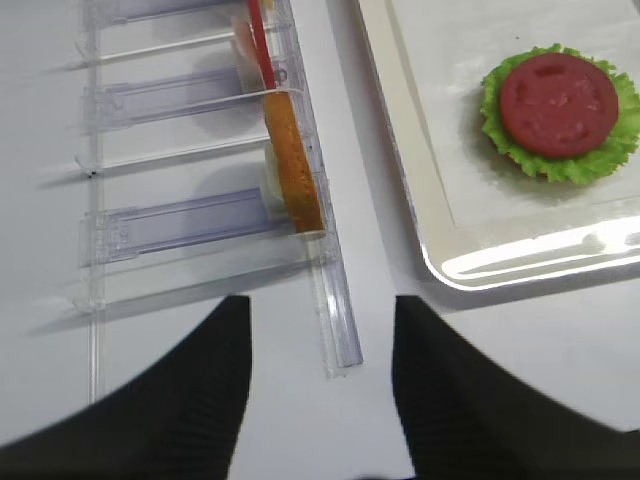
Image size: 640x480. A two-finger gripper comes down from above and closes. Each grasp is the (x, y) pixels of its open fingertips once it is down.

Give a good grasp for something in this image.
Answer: [[262, 176], [325, 159]]

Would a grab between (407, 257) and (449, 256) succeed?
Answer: No

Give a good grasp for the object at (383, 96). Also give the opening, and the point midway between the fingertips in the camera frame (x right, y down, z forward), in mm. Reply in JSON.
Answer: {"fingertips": [[378, 164], [413, 149]], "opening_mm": 30, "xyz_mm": [57, -46, 374]}

